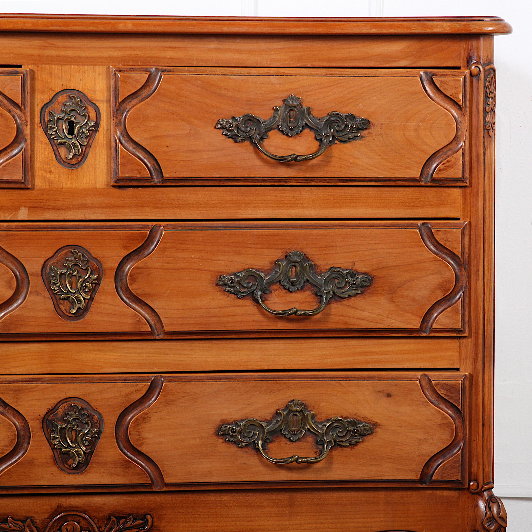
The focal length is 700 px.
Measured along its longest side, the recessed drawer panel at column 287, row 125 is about 19 inches.
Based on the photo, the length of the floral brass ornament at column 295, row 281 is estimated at 9 inches.
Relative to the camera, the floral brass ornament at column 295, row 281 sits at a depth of 39 inches.
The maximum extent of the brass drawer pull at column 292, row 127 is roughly 8 inches.
